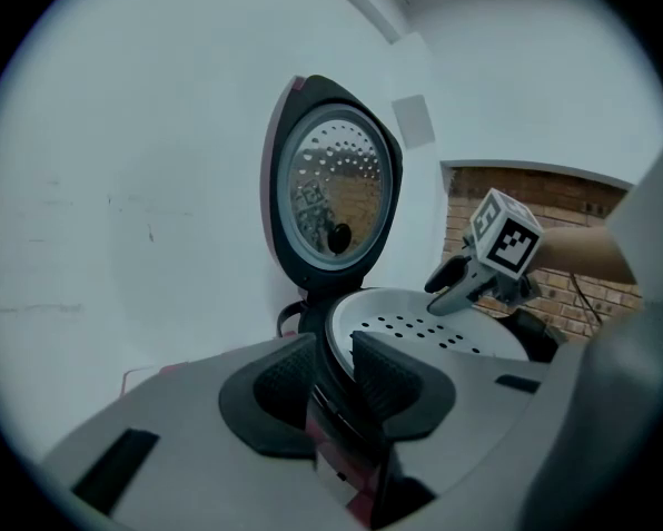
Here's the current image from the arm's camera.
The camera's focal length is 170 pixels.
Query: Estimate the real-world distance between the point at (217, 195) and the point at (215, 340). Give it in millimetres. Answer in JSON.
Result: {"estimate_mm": 286}
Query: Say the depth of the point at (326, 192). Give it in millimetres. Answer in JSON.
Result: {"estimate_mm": 197}
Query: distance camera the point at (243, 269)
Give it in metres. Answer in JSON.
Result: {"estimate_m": 0.312}
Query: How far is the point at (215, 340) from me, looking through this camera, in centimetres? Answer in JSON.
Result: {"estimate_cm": 29.7}
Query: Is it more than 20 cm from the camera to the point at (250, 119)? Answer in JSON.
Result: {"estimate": true}
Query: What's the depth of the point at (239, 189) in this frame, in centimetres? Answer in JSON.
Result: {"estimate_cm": 27.0}
